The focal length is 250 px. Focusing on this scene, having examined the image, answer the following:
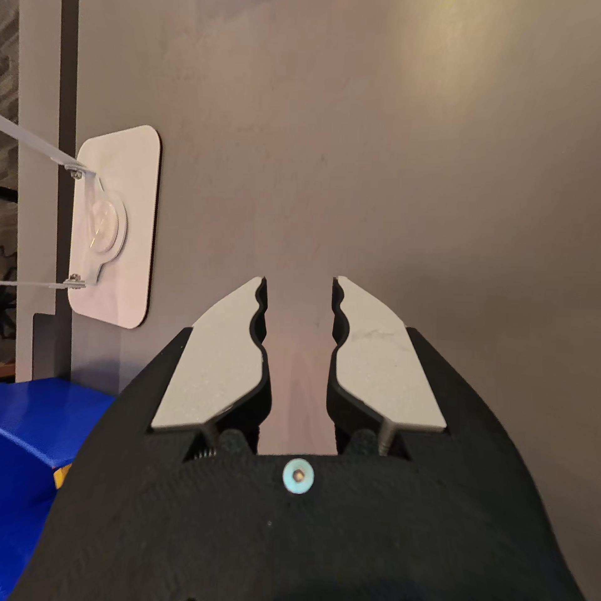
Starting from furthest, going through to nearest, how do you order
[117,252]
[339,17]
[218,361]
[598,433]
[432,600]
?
[117,252] → [339,17] → [598,433] → [218,361] → [432,600]

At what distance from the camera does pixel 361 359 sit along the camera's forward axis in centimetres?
7.9

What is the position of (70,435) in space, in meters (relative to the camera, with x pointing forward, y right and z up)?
(0.204, -0.187, -0.109)

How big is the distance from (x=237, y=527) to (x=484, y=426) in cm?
5.9

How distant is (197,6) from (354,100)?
0.211 m

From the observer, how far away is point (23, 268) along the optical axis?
418mm

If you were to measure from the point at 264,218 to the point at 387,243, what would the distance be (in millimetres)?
105

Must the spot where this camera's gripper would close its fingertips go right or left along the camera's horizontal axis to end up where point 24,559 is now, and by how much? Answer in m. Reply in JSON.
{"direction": "left", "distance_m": 0.324}

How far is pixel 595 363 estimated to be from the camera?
13.0 centimetres

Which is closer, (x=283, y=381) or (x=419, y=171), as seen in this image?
(x=419, y=171)

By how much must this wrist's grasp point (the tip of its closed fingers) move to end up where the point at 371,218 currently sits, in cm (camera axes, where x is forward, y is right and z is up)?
(3.6, 5.1, 4.8)

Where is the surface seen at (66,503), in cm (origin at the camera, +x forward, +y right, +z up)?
(4.8, -4.5, -3.9)

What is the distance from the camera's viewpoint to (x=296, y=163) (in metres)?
0.203

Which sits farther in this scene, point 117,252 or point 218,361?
point 117,252

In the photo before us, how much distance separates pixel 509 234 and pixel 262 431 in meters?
0.228

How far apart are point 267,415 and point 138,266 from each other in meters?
0.279

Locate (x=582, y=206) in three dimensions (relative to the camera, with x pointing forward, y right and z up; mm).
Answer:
(132, 148, 49)

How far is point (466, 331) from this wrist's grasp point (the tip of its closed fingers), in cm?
10.7

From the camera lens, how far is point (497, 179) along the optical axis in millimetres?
147

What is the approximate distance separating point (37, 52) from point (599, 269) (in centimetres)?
72.6

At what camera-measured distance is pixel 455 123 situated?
0.156 meters

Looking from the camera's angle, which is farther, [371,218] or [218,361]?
[371,218]

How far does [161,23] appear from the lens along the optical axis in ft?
0.886

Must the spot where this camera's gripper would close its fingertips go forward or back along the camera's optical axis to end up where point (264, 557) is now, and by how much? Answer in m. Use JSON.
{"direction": "back", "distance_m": 0.103}

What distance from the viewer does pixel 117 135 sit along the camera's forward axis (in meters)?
0.300

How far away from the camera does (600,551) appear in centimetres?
12.9

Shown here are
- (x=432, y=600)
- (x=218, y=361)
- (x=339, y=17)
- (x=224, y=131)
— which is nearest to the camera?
(x=432, y=600)
